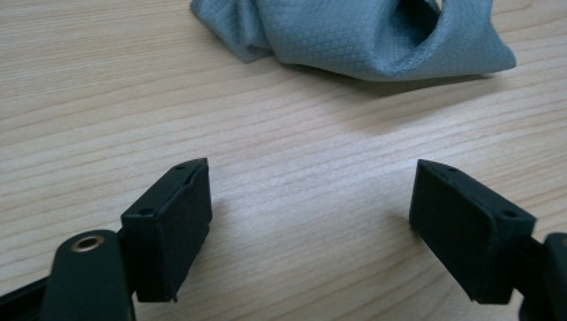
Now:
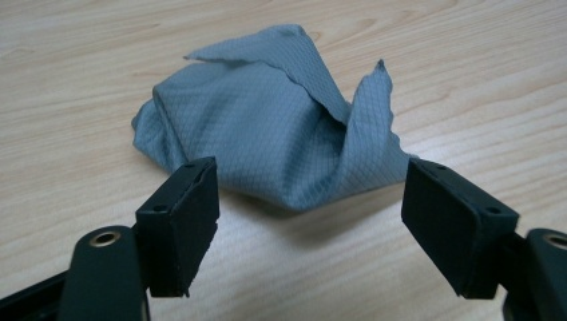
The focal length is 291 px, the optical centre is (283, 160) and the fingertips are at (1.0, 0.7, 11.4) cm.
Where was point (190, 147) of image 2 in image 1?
[268, 9]
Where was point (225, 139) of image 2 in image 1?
[308, 2]
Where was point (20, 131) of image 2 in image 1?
[72, 6]
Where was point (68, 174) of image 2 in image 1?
[125, 48]
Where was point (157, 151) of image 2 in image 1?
[225, 22]
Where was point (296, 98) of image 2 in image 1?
out of view
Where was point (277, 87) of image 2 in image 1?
out of view
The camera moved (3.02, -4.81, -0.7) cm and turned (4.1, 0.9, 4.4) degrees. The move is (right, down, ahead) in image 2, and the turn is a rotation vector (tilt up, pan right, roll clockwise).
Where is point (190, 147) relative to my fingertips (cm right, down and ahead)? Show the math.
In image 1: (268, 9)
Lens distortion: small
Without the rotation = (268, 9) rotated by (-4.1, -0.9, -4.4) degrees = (254, 36)
Parallax in y = 36 - 147 = -111 px
Pixels from centre = 36 - 160 = -124 px
Depth = (focal length * move down - pixels from centre * move ahead) / parallax = (291 * (-4.81) - (-124) * (-0.7)) / (-111) = (-1399.71 - 86.8) / (-111) = -1486.51 / (-111) = 13.4 cm
Right of the camera = (x - centre x) * depth / focal length = (190 - 283) * 13.4 / 291 = -4.3 cm
Down from the camera = (y - centre y) * depth / focal length = (147 - 160) * 13.4 / 291 = -0.6 cm
Offset = (right, down, depth) - fingertips = (-4.3, -0.6, 13.4) - (1.0, 0.7, 11.4) = (-5.3, -1.3, 2.0) cm
Between the fingers? no
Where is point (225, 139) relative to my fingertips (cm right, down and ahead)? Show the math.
In image 1: (308, 2)
Lens distortion: small
Without the rotation = (308, 2) rotated by (-4.1, -0.9, -4.4) degrees = (292, 27)
Parallax in y = 27 - 139 = -112 px
Pixels from centre = 27 - 160 = -133 px
Depth = (focal length * move down - pixels from centre * move ahead) / parallax = (291 * (-4.81) - (-133) * (-0.7)) / (-112) = (-1399.71 - 93.1) / (-112) = -1492.81 / (-112) = 13.3 cm
Right of the camera = (x - centre x) * depth / focal length = (225 - 283) * 13.3 / 291 = -2.7 cm
Down from the camera = (y - centre y) * depth / focal length = (139 - 160) * 13.3 / 291 = -1.0 cm
Offset = (right, down, depth) - fingertips = (-2.7, -1.0, 13.3) - (1.0, 0.7, 11.4) = (-3.7, -1.7, 1.9) cm
Between the fingers? no
